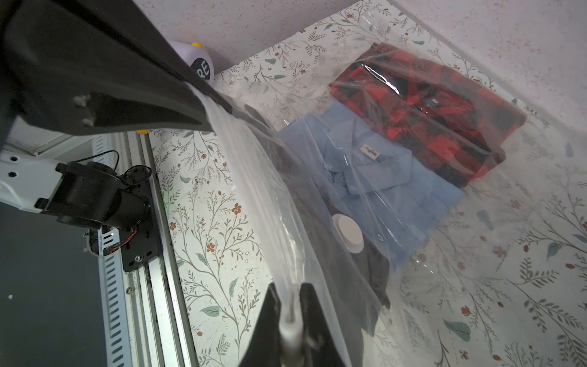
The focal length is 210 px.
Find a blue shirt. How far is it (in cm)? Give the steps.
Position in the image: (378, 185)
Opposite edges: (309, 113), (429, 230)
Apparent span = √((429 − 309)² + (230 − 113)²) = 168 px
True span ≈ 29.5 cm
Depth = focal length × true span ÷ apparent span = 210 × 29.5 ÷ 168 = 36.9 cm
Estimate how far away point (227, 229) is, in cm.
38.2
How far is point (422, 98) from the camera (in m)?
0.408
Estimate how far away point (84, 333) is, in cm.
35.0
